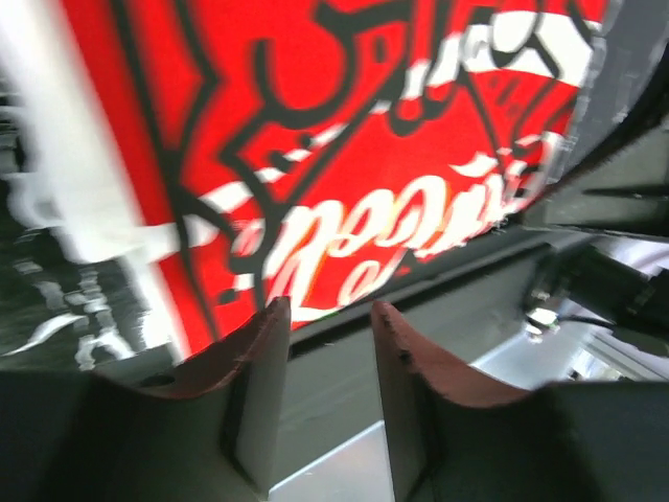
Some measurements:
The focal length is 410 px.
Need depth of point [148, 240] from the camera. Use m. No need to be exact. It's about 0.15m away.
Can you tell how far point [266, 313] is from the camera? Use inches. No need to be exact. Approximately 5in.
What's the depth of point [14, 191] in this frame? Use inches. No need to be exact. The camera is 5in from point [14, 191].
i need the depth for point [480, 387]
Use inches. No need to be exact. 3in.
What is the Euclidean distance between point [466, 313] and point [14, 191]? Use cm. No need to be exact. About 33cm apart.
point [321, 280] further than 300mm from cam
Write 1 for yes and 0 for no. 0
